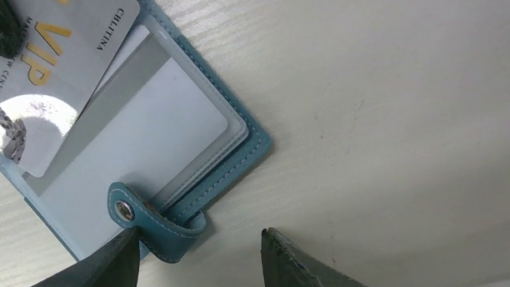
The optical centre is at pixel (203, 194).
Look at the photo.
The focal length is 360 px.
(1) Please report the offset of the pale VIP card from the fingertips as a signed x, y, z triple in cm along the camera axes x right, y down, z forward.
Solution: (-7.8, -5.6, 0.1)
